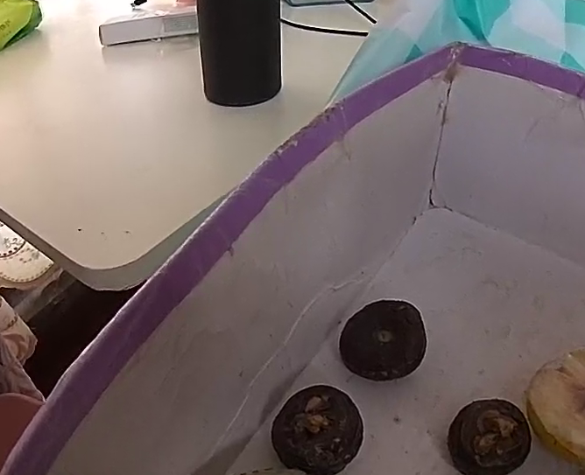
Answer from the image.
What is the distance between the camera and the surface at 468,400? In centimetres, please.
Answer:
around 24.6 cm
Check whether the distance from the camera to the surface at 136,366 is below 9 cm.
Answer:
no
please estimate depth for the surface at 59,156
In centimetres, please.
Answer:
around 39.8 cm
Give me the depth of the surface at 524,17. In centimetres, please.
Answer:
around 34.4 cm
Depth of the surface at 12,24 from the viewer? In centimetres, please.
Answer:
around 63.1 cm
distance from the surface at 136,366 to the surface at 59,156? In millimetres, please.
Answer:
around 301 mm
